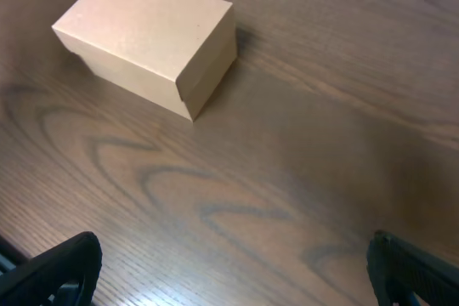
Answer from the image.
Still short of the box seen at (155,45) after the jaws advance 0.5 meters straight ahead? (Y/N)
N
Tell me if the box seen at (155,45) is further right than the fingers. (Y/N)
N
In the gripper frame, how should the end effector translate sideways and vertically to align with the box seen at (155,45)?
left 0.092 meters; up 0.051 meters
